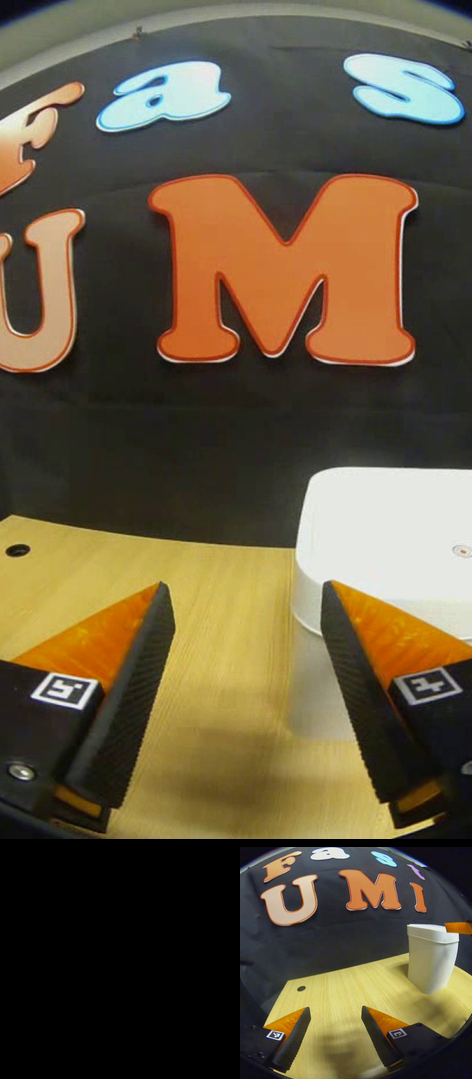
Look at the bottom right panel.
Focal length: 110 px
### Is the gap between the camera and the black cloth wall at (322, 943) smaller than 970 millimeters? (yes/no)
Yes

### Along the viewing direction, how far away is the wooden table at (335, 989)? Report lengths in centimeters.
44.7 centimeters

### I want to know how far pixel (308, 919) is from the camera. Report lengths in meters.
0.418 meters

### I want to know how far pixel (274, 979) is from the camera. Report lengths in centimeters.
49.0 centimeters

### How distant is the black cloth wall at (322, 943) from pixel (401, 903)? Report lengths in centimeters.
57.4 centimeters

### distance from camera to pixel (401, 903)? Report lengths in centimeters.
51.1 centimeters

